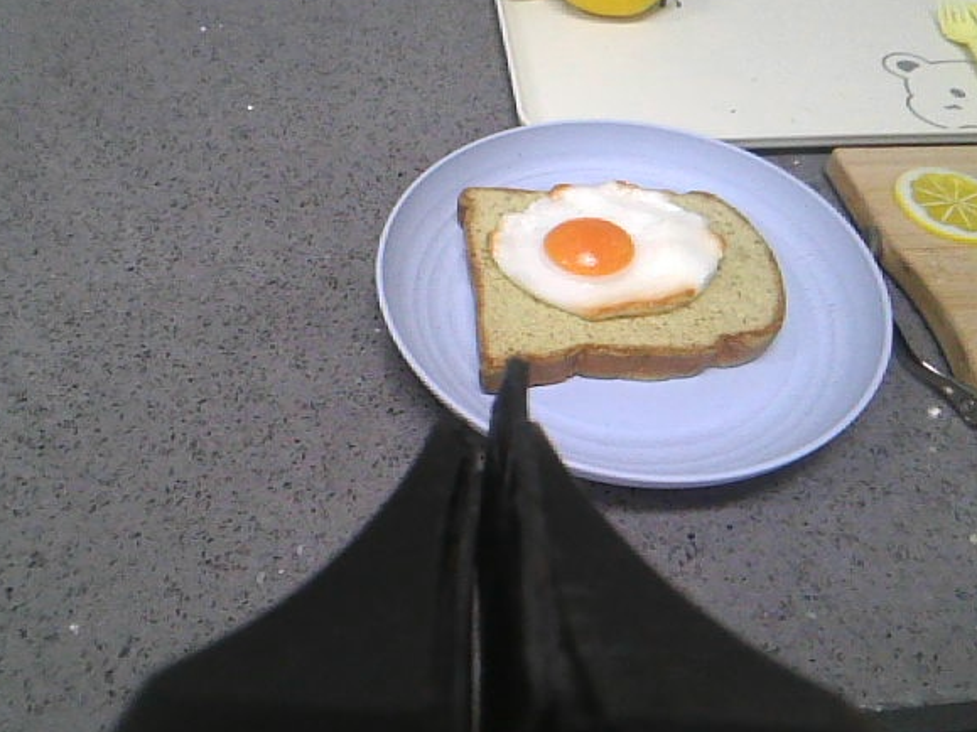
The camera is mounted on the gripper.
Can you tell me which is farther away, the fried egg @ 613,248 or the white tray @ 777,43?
The white tray.
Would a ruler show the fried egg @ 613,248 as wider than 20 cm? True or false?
False.
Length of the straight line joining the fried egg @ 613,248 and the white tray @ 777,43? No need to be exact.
Around 12 in.
